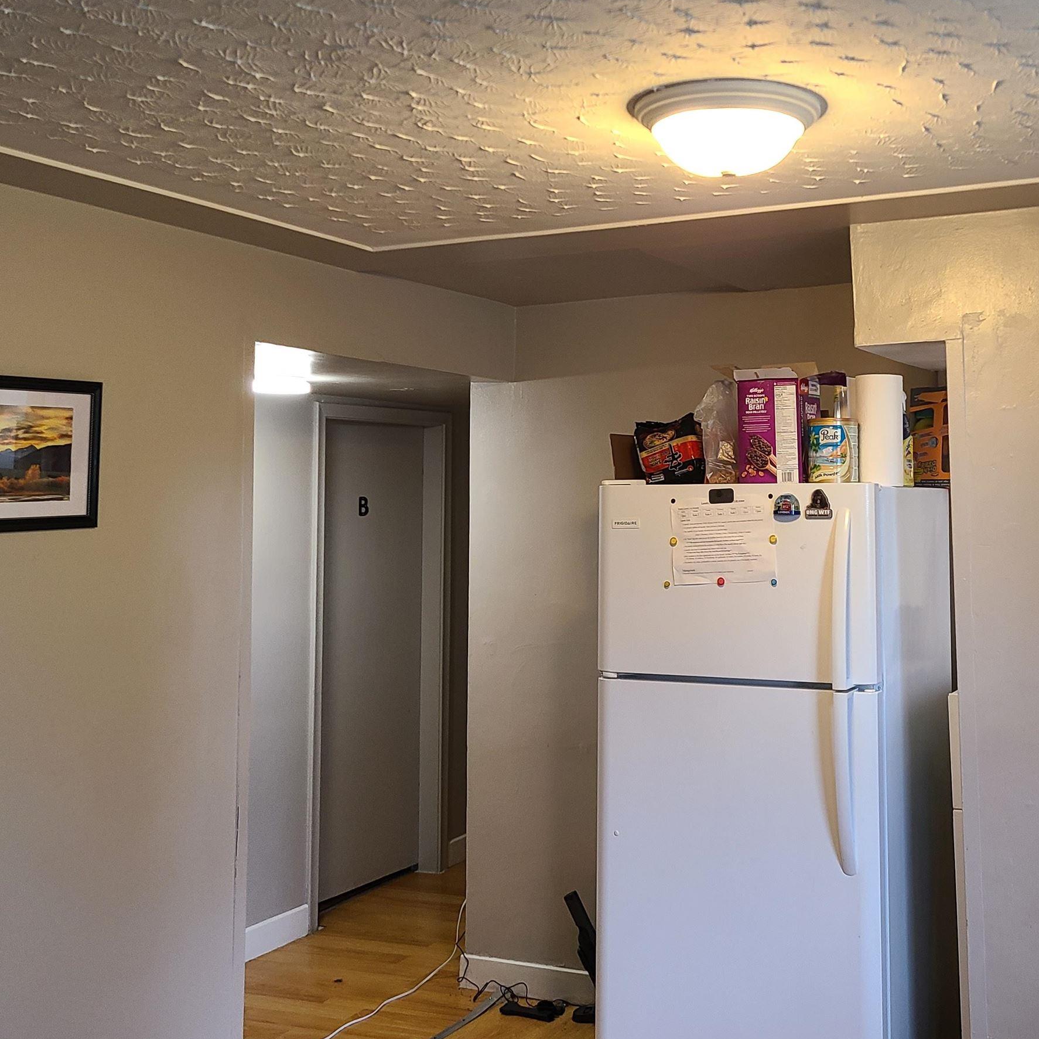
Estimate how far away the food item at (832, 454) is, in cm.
343.3
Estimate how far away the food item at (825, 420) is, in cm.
356.5
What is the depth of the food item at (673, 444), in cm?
359.2
